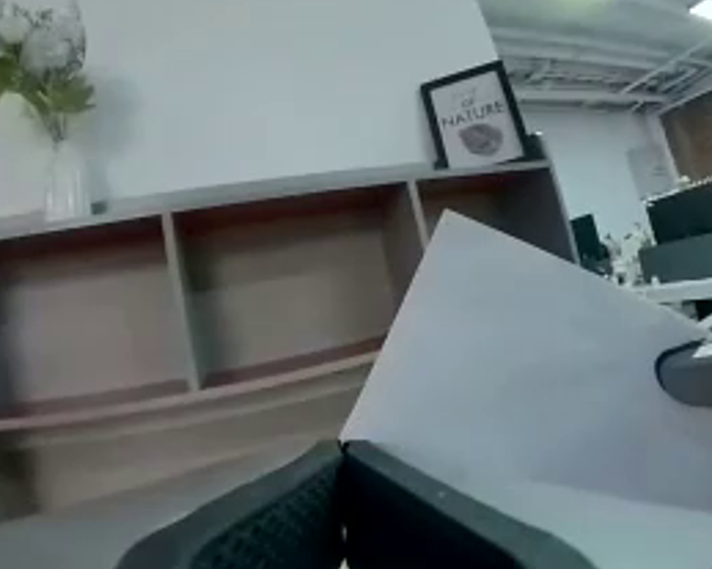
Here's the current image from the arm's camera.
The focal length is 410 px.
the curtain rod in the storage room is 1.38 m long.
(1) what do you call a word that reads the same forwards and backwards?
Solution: it's called a palindrome.
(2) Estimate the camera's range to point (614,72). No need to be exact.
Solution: approx. 4.1 meters
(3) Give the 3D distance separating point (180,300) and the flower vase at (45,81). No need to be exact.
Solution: approx. 0.4 meters
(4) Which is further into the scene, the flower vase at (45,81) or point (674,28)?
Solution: point (674,28)
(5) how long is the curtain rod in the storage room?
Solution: the curtain rod is 1.38 m long.
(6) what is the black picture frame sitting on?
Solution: top of the shelf unit
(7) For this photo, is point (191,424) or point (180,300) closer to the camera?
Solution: point (180,300)
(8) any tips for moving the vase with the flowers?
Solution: grip gently and keep it upright
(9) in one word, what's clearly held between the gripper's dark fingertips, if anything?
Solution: nothing
